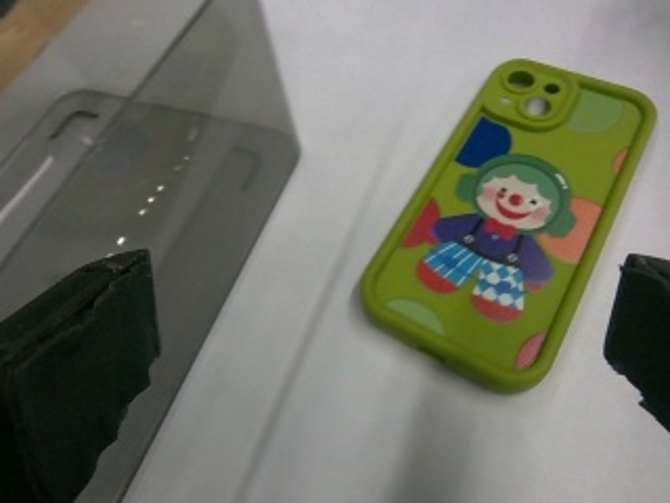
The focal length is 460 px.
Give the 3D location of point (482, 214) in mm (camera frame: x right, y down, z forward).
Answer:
(60, -15, 185)

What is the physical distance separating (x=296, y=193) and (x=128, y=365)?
0.149 metres

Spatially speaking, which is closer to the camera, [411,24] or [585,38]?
[585,38]

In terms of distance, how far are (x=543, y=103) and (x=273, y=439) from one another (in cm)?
18.5

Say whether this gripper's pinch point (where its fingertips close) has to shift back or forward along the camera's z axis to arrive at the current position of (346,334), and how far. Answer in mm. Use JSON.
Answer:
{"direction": "forward", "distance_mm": 68}

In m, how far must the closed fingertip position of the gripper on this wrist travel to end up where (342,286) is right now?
0.079

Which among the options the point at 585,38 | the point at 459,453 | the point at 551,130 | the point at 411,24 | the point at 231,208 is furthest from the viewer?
the point at 411,24

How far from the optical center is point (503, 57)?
23.9cm

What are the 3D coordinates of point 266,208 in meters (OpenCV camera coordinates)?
(-0.031, -0.020, 0.208)

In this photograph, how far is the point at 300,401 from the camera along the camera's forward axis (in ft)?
0.564

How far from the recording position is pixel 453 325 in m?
0.166

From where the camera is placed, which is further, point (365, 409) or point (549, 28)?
point (549, 28)

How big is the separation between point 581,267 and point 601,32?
148 millimetres

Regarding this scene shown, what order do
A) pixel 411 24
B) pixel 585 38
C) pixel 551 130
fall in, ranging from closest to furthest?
pixel 551 130, pixel 585 38, pixel 411 24

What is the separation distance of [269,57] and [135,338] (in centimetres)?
13.2

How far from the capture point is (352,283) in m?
0.192

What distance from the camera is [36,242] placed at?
0.104 meters

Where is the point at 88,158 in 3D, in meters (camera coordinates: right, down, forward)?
(-0.059, -0.022, 0.110)

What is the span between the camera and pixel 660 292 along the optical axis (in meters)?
0.074

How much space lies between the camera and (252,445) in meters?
0.167

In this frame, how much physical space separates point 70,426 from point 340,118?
0.656 feet

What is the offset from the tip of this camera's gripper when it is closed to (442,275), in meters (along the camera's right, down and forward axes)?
(0.031, 0.002, 0.062)

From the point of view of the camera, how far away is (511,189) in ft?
0.620

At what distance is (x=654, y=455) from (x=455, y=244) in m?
0.097

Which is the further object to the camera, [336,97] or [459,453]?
[336,97]

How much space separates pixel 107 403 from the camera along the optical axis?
0.071 metres

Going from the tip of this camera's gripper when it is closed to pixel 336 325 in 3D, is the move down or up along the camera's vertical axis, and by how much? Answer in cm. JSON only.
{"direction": "down", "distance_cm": 2.2}
